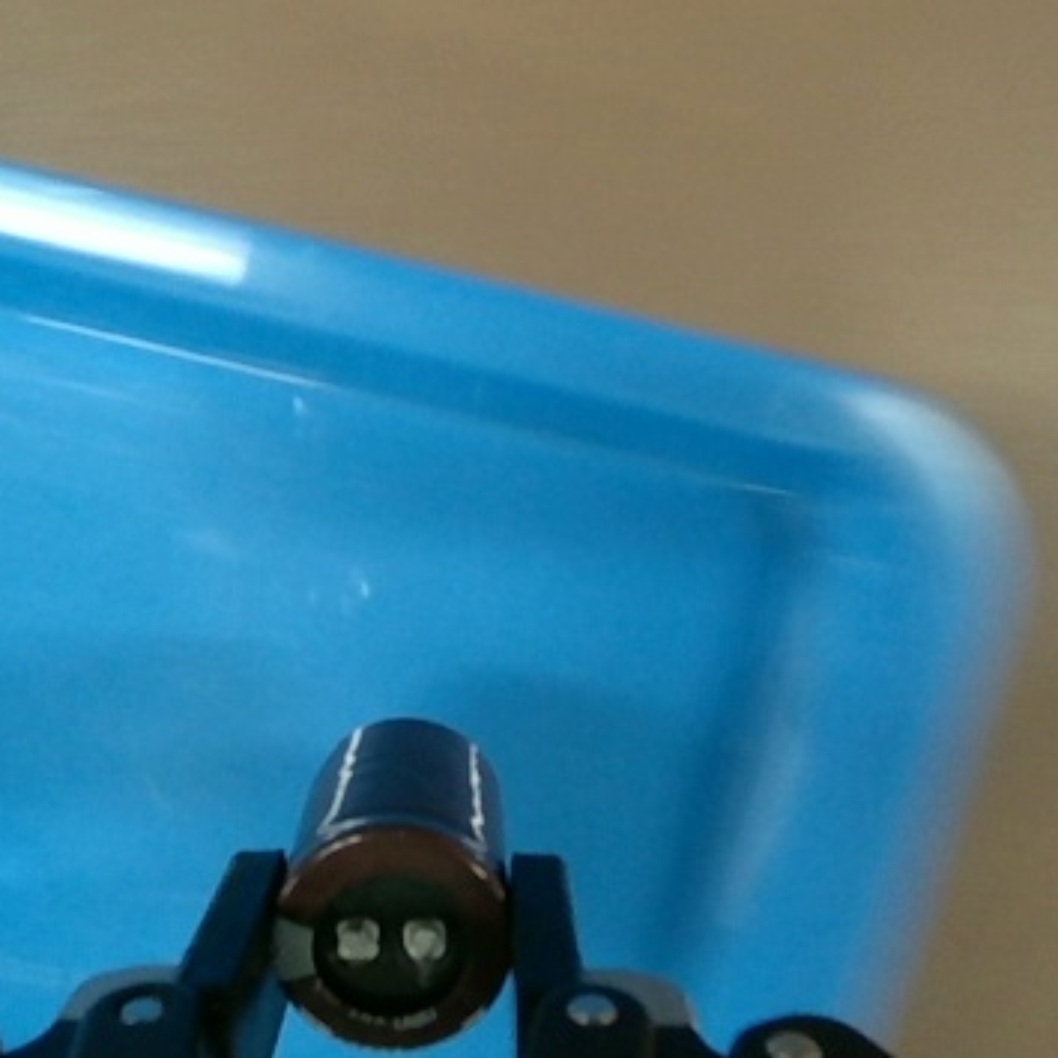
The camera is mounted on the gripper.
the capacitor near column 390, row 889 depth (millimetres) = 140
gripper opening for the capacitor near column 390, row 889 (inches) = 1.1
